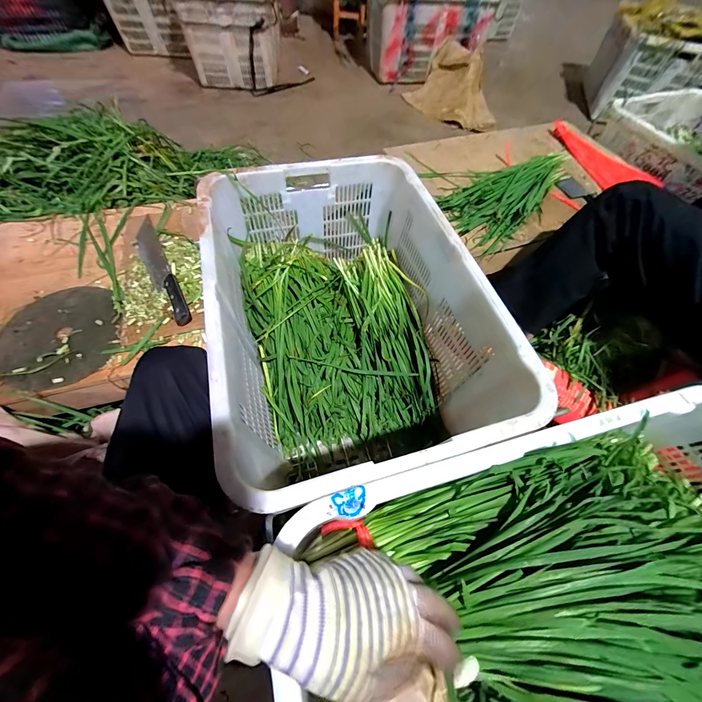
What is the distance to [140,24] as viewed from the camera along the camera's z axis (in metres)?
1.37

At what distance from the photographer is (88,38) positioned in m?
1.41

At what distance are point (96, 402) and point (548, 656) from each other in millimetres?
726

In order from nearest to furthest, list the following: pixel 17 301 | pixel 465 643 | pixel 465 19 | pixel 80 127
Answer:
pixel 465 643 → pixel 17 301 → pixel 80 127 → pixel 465 19

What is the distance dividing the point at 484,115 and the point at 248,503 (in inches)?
69.65

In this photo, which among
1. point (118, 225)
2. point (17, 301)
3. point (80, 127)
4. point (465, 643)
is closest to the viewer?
point (465, 643)

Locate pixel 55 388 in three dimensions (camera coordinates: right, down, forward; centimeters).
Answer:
(-47.1, 6.0, 47.2)

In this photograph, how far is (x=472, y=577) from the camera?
0.31 metres

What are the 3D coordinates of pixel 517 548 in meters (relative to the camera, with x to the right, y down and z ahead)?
(0.181, 0.214, 0.321)

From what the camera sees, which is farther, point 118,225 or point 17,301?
point 118,225

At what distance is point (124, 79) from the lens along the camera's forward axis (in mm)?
1321

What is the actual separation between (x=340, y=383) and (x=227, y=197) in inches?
18.69

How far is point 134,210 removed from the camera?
2.160ft

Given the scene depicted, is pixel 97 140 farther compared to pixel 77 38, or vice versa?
pixel 77 38

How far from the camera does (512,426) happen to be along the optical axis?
1.280ft

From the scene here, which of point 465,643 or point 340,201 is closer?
point 465,643

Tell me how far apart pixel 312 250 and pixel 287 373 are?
358 mm

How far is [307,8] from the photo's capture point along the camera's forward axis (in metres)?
1.82

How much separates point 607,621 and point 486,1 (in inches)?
80.89

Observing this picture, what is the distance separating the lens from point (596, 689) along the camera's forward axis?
11.43 inches

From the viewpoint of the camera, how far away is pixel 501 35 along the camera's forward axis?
68.87 inches

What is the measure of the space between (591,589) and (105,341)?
0.74 meters

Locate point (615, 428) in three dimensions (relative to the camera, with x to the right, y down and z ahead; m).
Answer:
(0.339, 0.099, 0.379)
